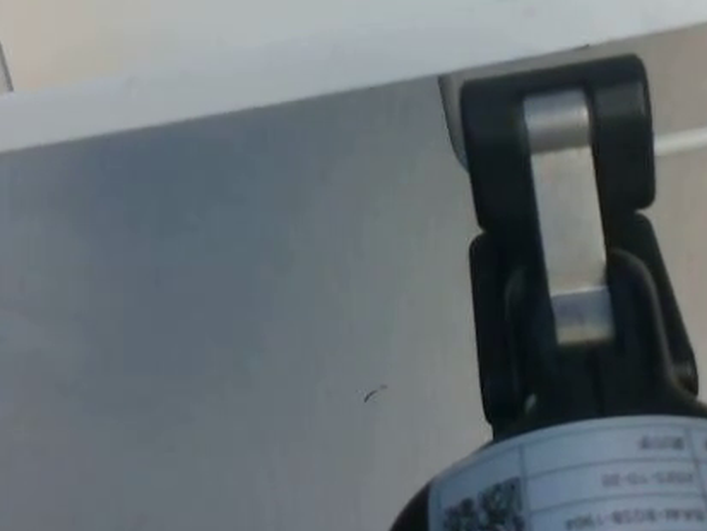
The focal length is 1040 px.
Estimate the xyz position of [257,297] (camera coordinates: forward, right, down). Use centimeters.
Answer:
(56.7, -5.2, 1.7)

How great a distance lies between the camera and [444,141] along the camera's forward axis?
1.742ft

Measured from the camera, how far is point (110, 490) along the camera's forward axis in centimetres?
60.9

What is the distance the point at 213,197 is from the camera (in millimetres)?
559

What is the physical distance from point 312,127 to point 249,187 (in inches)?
1.86

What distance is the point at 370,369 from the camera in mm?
565

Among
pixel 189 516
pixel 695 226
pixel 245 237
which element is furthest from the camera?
pixel 189 516

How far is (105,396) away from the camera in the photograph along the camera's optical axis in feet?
1.954

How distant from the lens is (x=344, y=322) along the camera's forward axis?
1.844 feet

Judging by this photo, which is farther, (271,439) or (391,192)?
(271,439)

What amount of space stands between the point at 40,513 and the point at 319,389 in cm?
18.7

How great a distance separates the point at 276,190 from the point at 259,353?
91 mm

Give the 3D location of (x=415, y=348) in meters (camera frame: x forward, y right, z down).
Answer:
(0.558, 0.033, 0.045)

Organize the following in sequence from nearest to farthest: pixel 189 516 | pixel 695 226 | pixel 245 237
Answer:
pixel 695 226
pixel 245 237
pixel 189 516

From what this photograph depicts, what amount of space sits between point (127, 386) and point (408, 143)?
0.211 metres

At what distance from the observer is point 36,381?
601 millimetres

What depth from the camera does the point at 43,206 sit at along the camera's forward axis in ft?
1.891

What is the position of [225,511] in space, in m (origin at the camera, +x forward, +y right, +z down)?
(0.599, -0.073, 0.141)

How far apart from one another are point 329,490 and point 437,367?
96mm

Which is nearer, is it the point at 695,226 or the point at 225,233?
the point at 695,226

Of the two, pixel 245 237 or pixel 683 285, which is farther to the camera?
pixel 245 237

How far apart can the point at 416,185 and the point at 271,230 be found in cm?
8.2

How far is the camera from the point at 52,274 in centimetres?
58.4
